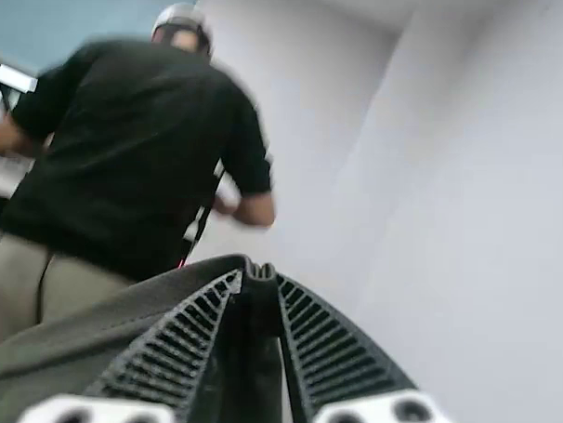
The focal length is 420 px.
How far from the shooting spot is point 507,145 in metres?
1.016

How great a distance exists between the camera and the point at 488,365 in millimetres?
740

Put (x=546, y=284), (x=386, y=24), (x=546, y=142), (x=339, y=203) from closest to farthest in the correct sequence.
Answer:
1. (x=546, y=284)
2. (x=546, y=142)
3. (x=339, y=203)
4. (x=386, y=24)

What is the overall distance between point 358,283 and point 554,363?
0.880 metres

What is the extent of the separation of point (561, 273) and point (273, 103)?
4.715ft

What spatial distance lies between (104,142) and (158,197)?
13.1 cm

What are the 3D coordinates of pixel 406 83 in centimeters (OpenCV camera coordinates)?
(48.0, -49.3, 162.3)

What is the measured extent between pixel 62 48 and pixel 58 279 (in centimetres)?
170.0

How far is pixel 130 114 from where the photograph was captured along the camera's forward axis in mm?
749

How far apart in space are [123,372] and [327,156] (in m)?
1.785

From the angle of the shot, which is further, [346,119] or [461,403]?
[346,119]

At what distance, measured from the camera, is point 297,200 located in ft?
5.840

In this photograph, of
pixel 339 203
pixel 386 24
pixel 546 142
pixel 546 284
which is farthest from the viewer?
pixel 386 24

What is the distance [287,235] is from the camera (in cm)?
168.4

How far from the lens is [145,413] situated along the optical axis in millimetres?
73

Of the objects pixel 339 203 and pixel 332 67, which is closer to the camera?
pixel 339 203

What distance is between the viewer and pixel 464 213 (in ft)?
3.447

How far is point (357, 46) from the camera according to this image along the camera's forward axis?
77.37 inches

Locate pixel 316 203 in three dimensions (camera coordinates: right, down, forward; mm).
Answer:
(147, -35, 1779)

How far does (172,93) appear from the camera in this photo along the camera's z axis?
2.523 feet

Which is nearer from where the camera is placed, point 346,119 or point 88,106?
point 88,106

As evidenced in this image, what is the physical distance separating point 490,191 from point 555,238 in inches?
10.60

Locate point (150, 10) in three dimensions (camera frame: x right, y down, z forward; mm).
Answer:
(-641, -980, 2057)
